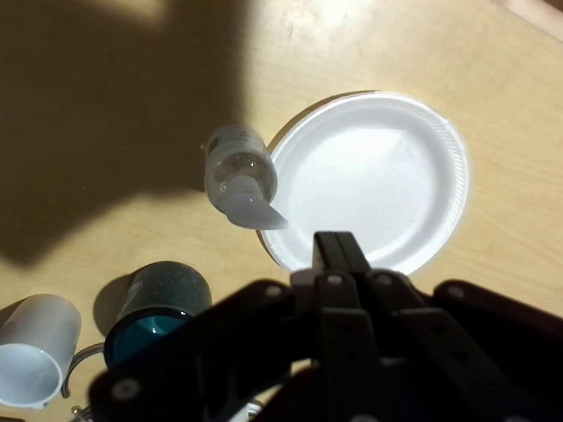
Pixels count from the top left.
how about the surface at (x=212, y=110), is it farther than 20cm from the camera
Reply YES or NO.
YES
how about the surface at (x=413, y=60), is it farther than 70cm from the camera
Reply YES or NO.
NO
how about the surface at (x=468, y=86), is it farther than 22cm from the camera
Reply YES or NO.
YES
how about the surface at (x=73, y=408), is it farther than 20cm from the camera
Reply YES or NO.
NO
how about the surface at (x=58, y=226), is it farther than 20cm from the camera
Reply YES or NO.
YES
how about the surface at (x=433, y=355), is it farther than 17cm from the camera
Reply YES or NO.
NO
